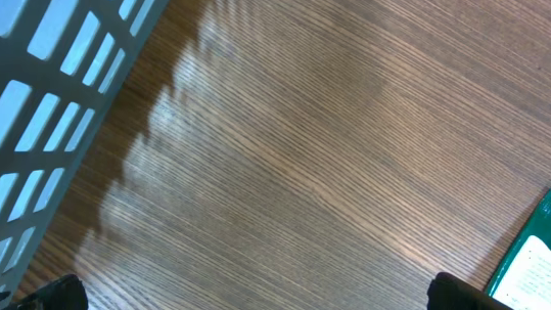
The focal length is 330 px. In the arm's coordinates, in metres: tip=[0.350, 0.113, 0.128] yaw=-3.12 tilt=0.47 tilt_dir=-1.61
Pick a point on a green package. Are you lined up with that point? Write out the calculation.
Green package: pixel (537, 283)
Where the gripper would land: (252, 225)
Error right in the image ≈ 0.205 m
Error up in the image ≈ -0.038 m
Image right, in the arm's axes = (cos(yaw), sin(yaw)) = (cos(-3.12), sin(-3.12)) = (-1.000, -0.022)
Image up, in the arm's axes = (-sin(yaw), cos(yaw)) = (0.022, -1.000)
Move = error right × image right + error up × image up = 0.205 × (-1.000, -0.022) + (-0.038) × (0.022, -1.000) = (-0.206, 0.033) m
Goal = tip + move = (0.350, 0.113) + (-0.206, 0.033) = (0.144, 0.146) m
Distance to move = √((-0.206)² + 0.033²) = 0.209 m
Lined up (within 0.02 m)? 0.209 ≥ 0.02, so no
